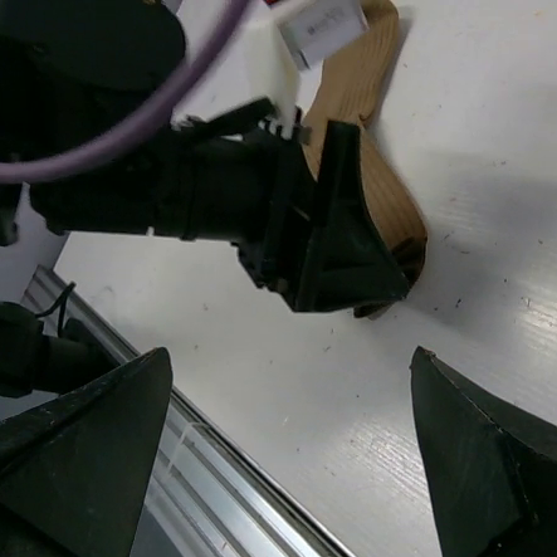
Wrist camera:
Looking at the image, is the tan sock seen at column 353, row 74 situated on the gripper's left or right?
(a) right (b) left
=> a
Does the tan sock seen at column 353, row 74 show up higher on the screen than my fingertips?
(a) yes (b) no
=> a
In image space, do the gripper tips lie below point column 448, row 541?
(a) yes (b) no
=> b
